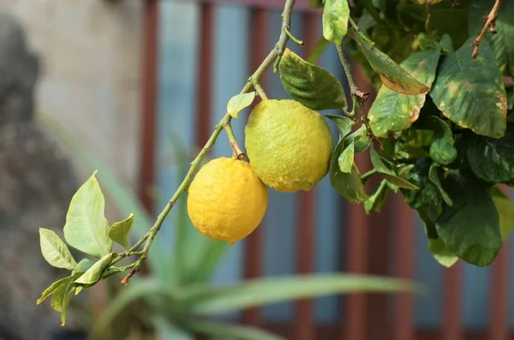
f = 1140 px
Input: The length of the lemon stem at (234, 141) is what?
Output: 32mm
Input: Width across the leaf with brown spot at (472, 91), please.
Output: 56mm
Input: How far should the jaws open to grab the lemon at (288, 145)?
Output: 68mm
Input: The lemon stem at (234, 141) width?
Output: 5mm
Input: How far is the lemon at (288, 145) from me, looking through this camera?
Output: 889mm
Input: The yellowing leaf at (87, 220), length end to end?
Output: 63mm
